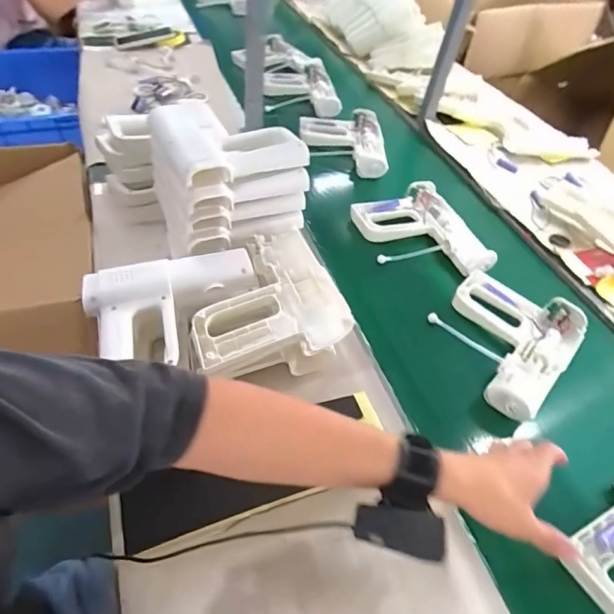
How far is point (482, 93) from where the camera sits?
115.8cm

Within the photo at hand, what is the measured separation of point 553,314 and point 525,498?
375 mm

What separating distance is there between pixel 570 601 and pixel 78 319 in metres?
0.673

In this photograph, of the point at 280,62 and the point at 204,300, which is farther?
the point at 280,62

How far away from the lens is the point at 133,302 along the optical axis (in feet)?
1.761

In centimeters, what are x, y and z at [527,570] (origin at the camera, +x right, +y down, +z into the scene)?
(22.9, 27.4, 45.6)

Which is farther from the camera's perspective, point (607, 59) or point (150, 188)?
point (607, 59)

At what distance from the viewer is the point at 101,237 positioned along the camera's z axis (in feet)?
2.554

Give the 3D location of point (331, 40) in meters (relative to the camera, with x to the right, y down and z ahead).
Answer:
(0.079, -0.846, 1.395)

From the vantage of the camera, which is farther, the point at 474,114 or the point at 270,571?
the point at 474,114

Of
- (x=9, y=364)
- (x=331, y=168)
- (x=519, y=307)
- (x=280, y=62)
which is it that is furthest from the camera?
(x=280, y=62)

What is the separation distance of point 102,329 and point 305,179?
0.338m

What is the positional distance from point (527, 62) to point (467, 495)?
1.804 metres

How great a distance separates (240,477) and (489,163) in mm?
912

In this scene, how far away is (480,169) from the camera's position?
0.993 meters

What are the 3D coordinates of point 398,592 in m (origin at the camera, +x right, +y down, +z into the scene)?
(0.087, 0.271, 0.417)

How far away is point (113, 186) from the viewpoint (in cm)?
77.4

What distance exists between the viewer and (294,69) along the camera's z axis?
121.8 cm

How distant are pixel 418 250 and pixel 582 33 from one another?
145.2 cm

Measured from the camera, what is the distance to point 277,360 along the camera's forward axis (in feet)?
1.825

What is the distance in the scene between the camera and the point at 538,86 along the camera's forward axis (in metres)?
1.692

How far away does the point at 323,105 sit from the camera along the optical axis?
1.089 meters

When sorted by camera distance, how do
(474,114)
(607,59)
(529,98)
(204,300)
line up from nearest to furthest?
1. (204,300)
2. (474,114)
3. (607,59)
4. (529,98)
